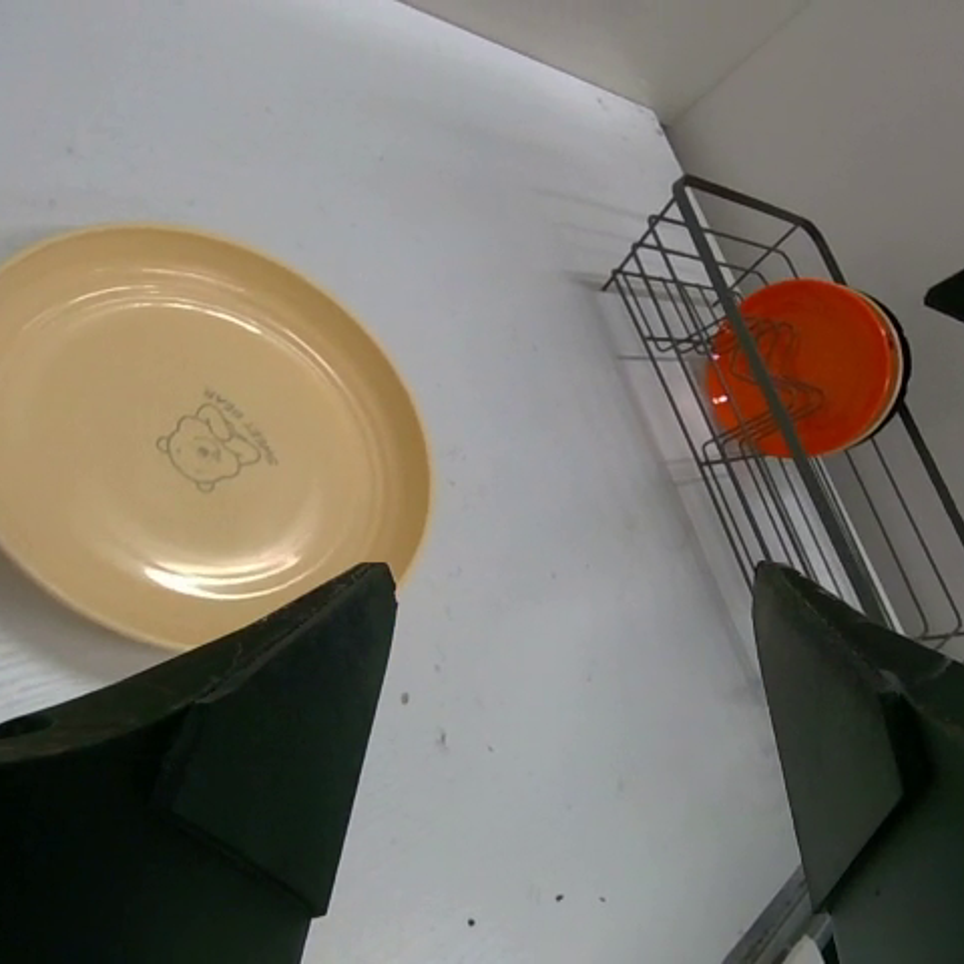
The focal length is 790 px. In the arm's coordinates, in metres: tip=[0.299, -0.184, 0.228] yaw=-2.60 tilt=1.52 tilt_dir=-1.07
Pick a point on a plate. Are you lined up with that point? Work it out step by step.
Plate: pixel (187, 442)
Spot straight below the gripper: (165, 798)
Gap right in the image ≈ -0.036 m, after correcting for the viewing angle (in raw pixels, the point is right of the landing spot)
Gap up in the image ≈ 0.138 m
Image right, in the arm's axes = (cos(yaw), sin(yaw)) = (cos(-2.60), sin(-2.60)) = (-0.857, -0.516)
Image up, in the arm's axes = (-sin(yaw), cos(yaw)) = (0.516, -0.857)
Move = gap right · image right + gap up · image up = -0.036 · (-0.857, -0.516) + 0.138 · (0.516, -0.857) = (0.102, -0.100) m
Goal = tip + move = (0.299, -0.184) + (0.102, -0.100) = (0.401, -0.284) m
Distance to move = √(0.102² + (-0.100)²) = 0.143 m
Lined up (within 0.02 m)? 0.143 ≥ 0.02, so no
